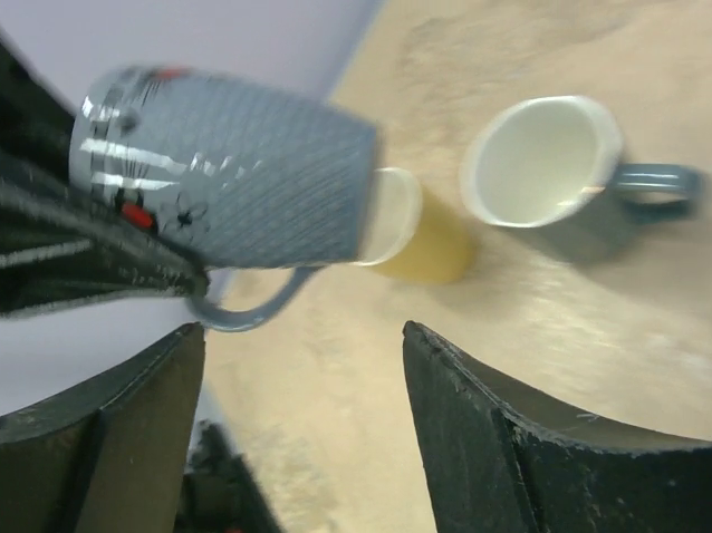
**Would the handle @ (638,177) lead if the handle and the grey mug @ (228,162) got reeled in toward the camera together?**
No.

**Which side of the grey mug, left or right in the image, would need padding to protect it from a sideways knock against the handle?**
Right.

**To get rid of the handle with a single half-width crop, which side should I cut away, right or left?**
Right.

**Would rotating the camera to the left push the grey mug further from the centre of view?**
No.

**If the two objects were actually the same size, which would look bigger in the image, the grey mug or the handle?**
The grey mug.

